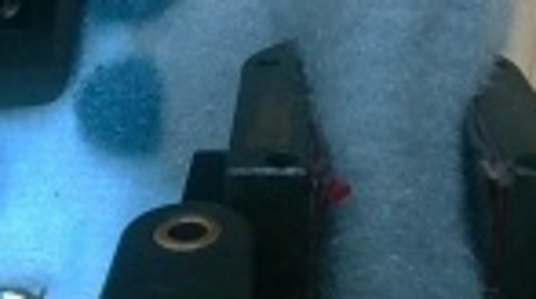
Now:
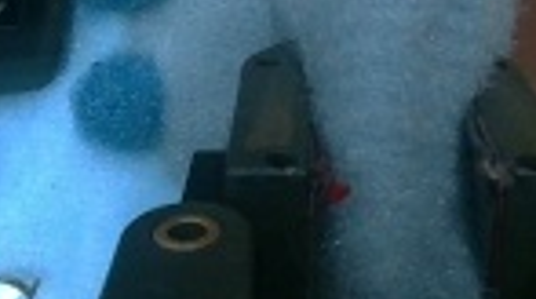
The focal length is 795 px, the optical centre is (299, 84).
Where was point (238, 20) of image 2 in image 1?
moved
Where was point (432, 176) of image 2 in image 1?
moved
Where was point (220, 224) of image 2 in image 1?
on the gripper
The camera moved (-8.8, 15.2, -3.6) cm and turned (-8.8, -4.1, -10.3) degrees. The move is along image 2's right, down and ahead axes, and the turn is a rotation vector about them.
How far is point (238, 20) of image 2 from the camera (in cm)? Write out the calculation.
Same point in image 1: it moved, so can't triangulate
Depth by eye ≈ 9.9 cm
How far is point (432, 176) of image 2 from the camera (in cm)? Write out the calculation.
Same point in image 1: it moved, so can't triangulate
Depth by eye ≈ 8.2 cm
